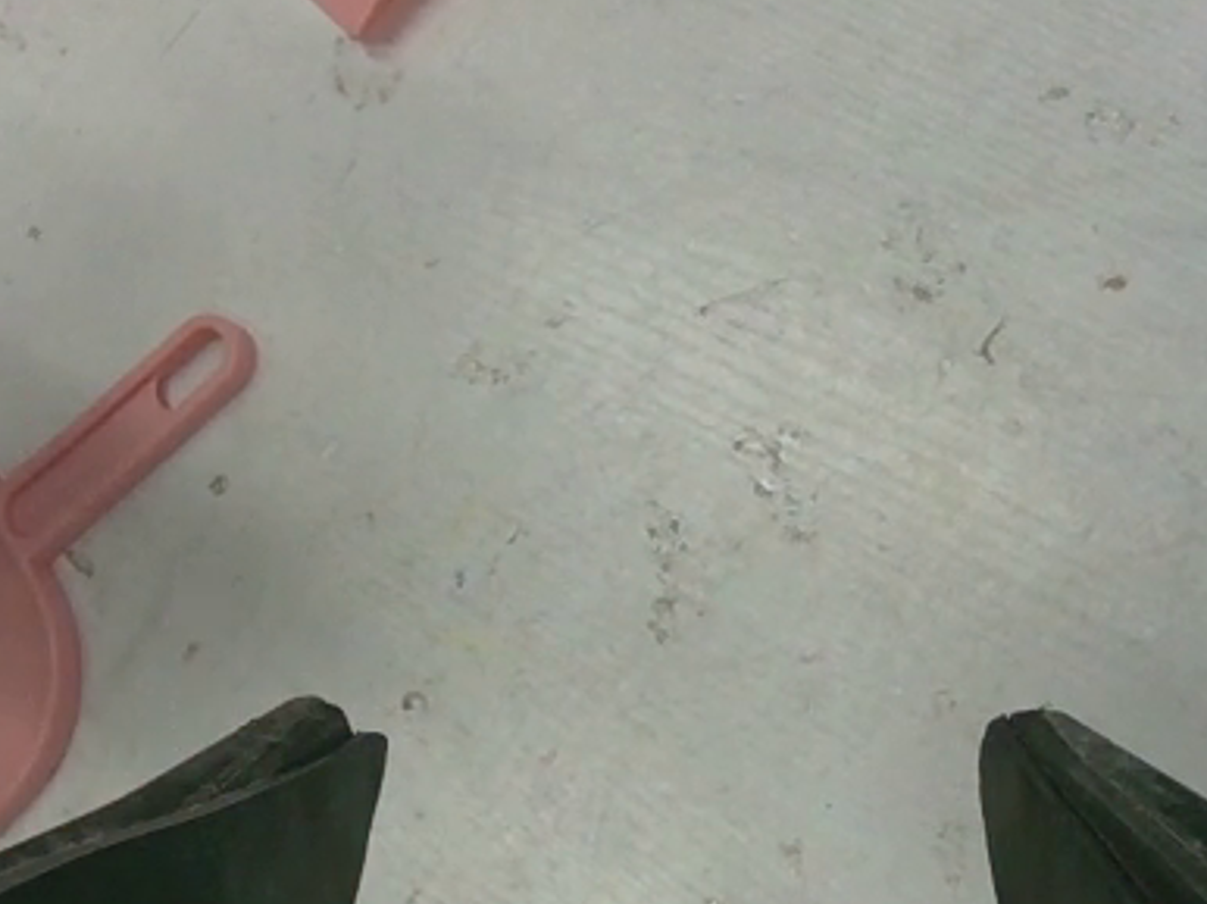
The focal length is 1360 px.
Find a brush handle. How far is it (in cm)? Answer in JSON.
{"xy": [186, 380], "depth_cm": 34.9}
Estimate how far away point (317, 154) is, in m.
0.346
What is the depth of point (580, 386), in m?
0.320
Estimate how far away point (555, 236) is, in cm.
32.6
